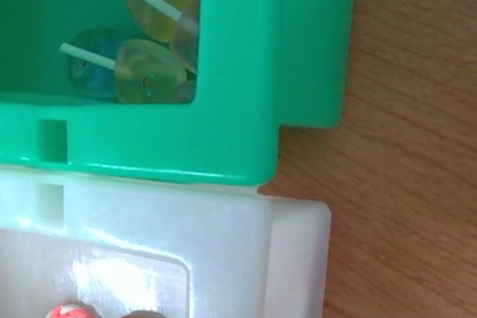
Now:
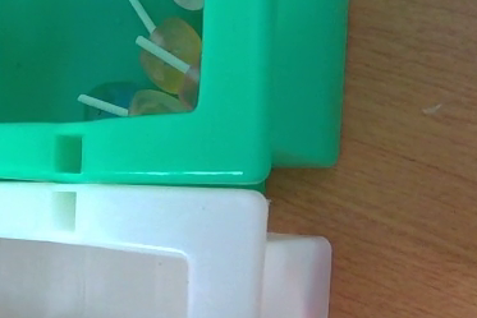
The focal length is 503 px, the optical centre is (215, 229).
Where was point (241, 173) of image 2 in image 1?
moved
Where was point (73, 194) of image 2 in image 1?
moved
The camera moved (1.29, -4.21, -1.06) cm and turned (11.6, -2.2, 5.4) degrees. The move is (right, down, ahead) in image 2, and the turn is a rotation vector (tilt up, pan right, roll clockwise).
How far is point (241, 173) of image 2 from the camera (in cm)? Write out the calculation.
Same point in image 1: it moved, so can't triangulate
Depth by eye ≈ 7.1 cm
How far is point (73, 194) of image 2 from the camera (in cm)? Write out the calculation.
Same point in image 1: it moved, so can't triangulate
Depth by eye ≈ 8.1 cm
